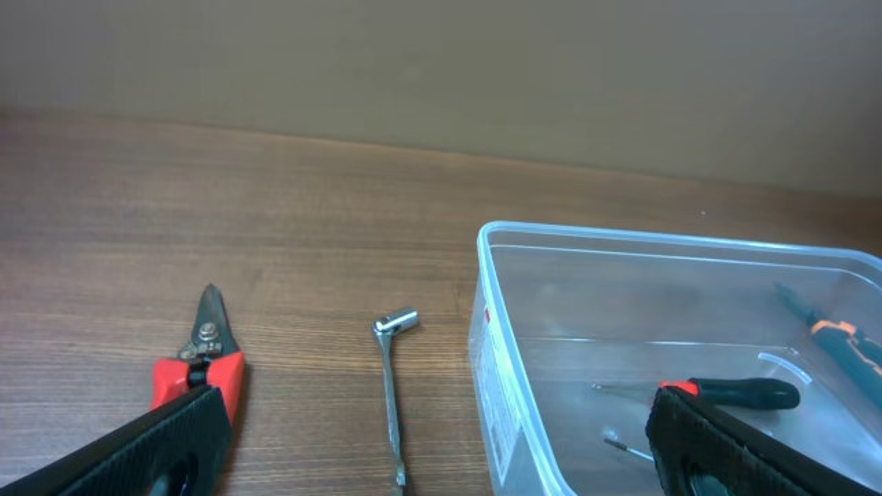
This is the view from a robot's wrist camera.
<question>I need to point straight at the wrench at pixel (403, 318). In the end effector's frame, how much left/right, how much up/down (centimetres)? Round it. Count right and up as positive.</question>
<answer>[-3, -12]</answer>
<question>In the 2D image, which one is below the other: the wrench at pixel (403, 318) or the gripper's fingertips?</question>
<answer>The gripper's fingertips</answer>
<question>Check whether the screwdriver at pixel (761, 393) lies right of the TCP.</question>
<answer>Yes</answer>
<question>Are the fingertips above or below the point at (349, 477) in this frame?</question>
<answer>Above</answer>
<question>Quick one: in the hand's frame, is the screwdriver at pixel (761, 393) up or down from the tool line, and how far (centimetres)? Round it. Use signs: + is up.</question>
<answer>-16</answer>
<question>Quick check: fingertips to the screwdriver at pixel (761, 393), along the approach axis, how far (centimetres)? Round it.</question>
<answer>16</answer>
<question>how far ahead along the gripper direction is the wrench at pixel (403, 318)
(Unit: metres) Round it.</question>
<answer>0.20</answer>
